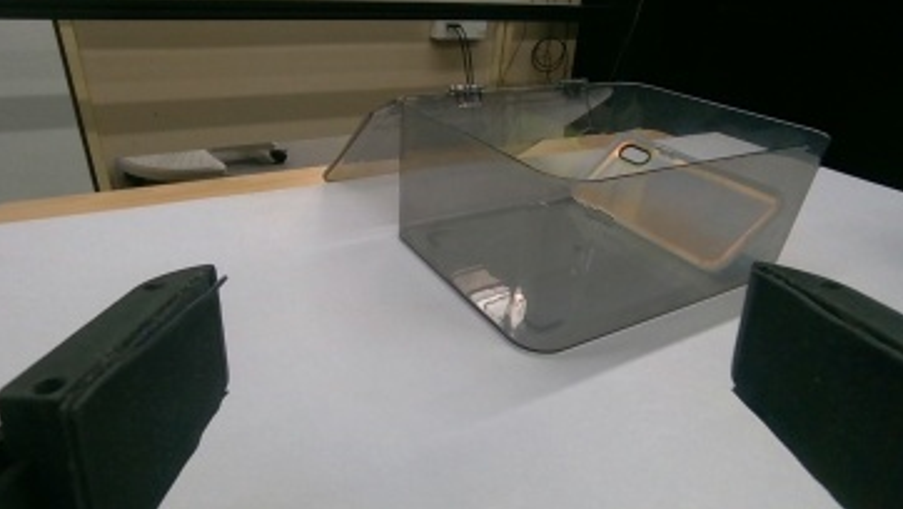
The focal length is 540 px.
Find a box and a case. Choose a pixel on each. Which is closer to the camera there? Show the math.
Box: pixel (587, 235), depth ~ 25.2 cm
Case: pixel (689, 198), depth ~ 27.7 cm
Comparison: 25.2 < 27.7
Closer: box
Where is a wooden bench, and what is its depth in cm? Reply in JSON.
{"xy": [265, 66], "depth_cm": 138.8}
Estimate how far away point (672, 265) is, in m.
0.300
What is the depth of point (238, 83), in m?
1.377
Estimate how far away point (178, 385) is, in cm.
7.8
